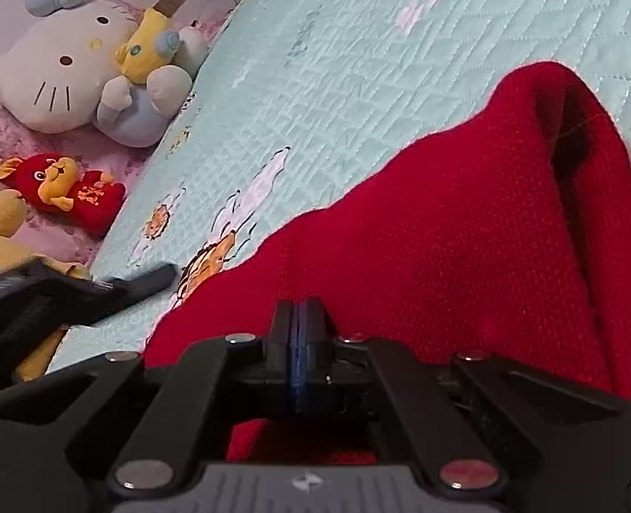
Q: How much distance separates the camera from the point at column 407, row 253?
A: 12.5cm
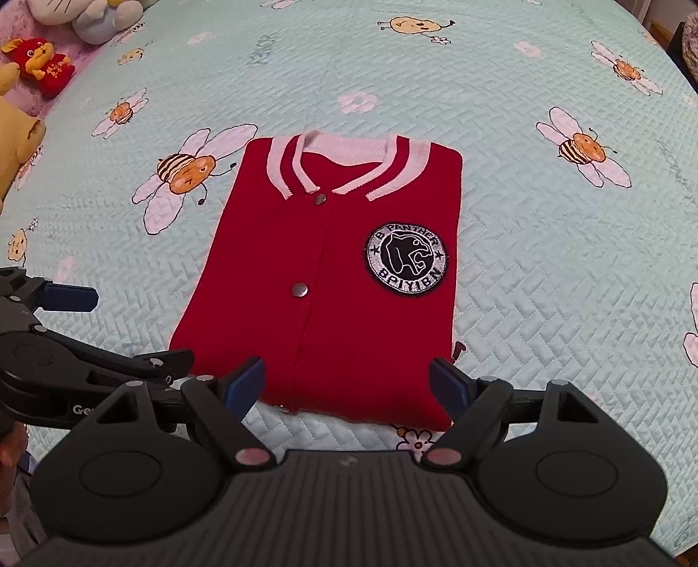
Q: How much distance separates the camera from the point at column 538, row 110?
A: 35.0cm
